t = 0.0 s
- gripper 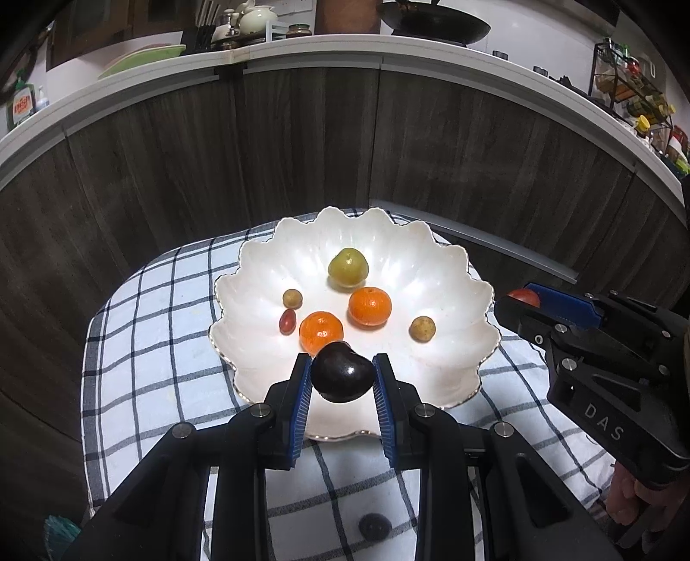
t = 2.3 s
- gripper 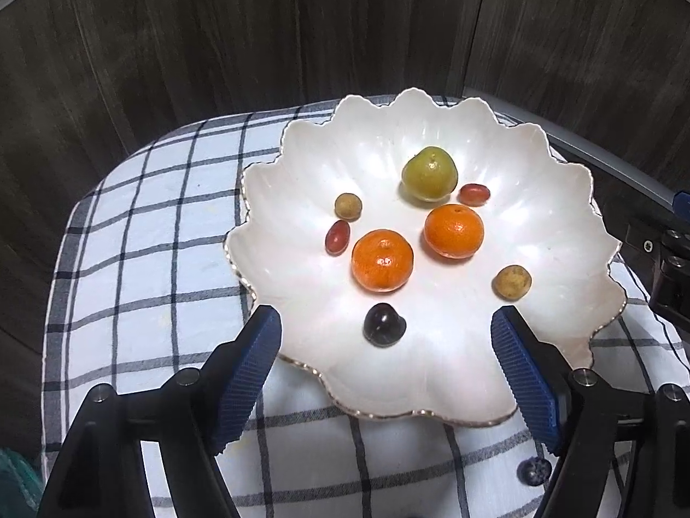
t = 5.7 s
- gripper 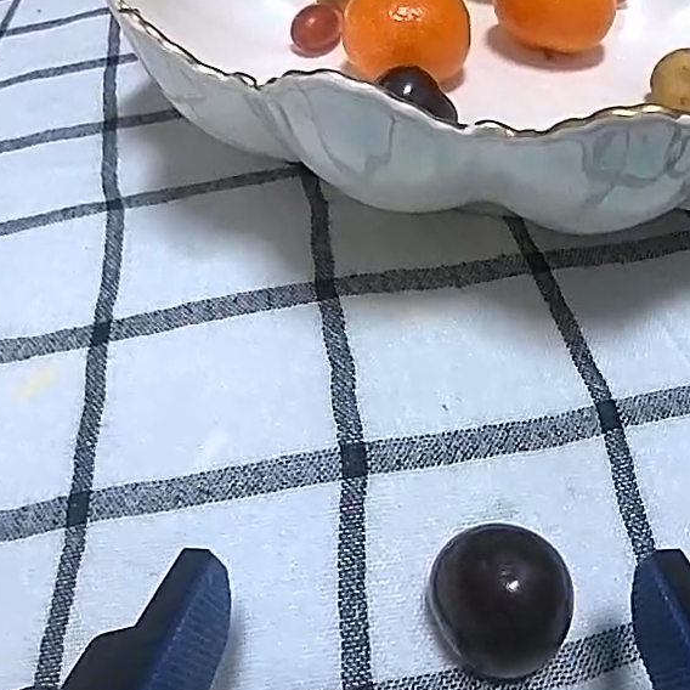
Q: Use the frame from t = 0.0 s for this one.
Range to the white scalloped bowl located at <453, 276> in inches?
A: Approx. 11.6 inches
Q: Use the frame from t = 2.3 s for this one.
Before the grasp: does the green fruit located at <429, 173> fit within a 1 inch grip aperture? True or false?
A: False
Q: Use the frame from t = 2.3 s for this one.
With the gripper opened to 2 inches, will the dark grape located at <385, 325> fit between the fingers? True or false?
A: True
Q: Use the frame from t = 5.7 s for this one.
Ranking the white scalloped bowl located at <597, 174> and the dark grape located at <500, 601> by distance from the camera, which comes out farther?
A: The white scalloped bowl
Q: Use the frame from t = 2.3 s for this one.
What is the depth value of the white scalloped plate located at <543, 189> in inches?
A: Approx. 11.1 inches
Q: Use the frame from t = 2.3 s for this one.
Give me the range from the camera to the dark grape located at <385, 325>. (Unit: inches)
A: Approx. 8.1 inches
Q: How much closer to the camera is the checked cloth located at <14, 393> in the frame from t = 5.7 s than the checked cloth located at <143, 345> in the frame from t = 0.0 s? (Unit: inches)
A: 3.5 inches
